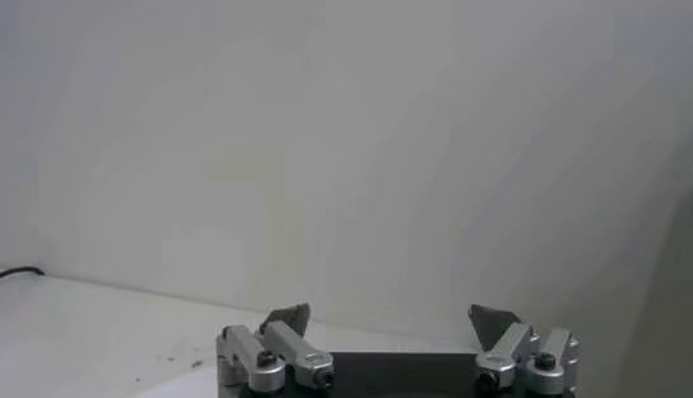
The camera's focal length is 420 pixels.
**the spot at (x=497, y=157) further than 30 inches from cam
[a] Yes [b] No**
b

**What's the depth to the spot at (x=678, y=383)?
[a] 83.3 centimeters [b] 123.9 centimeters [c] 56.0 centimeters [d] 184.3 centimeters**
c

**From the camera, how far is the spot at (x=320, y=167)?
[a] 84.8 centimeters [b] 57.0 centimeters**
b

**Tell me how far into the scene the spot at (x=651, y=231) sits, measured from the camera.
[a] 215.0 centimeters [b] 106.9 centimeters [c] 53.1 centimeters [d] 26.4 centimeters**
c

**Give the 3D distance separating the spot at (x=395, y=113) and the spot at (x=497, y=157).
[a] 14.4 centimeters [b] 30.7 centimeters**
a

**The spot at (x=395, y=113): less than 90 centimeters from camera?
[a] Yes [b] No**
a

